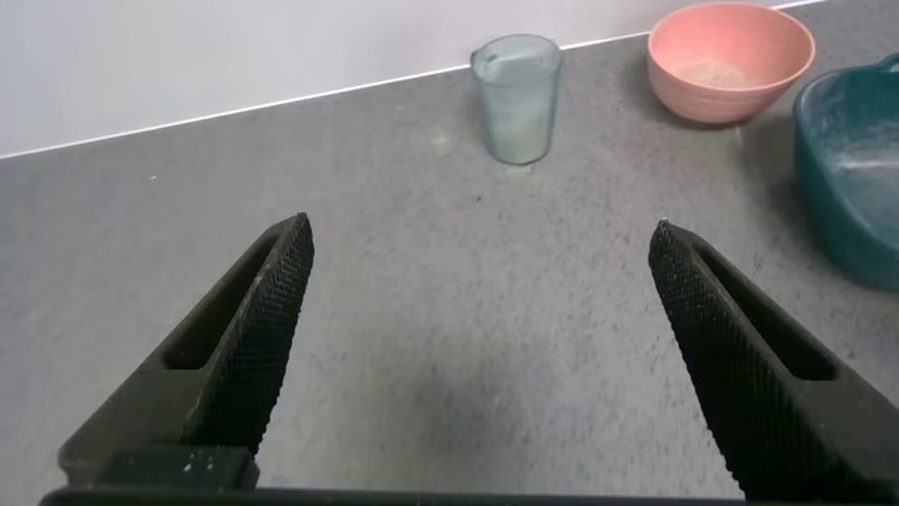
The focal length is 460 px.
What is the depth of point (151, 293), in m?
0.487
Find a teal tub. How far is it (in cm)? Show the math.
Position in the image: (857, 169)
Edges: (845, 68), (845, 273)
Span in the image = 273 - 68 = 205 px
Physical span ≈ 17.6 cm
Distance from the camera = focal length * physical span / span in the image = 460 * 17.6 / 205 = 39.5 cm
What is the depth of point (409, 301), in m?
0.426
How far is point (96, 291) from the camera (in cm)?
50.2
